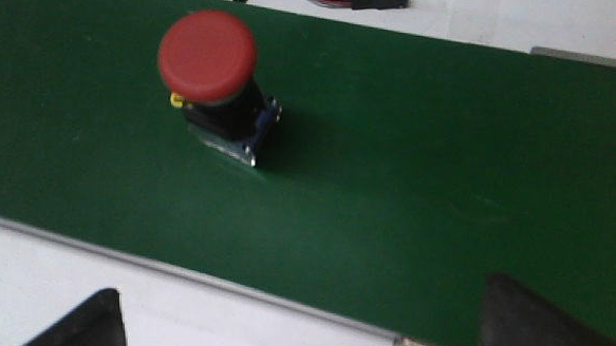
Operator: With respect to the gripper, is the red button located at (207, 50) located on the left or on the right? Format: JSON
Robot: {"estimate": "left"}
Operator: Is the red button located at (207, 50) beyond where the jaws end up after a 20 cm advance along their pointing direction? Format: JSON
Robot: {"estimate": false}
